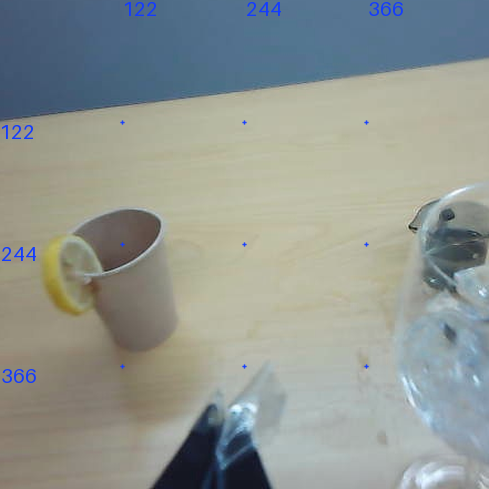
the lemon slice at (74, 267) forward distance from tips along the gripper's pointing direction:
212 mm.
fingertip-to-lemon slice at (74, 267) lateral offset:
Left: 122 mm.
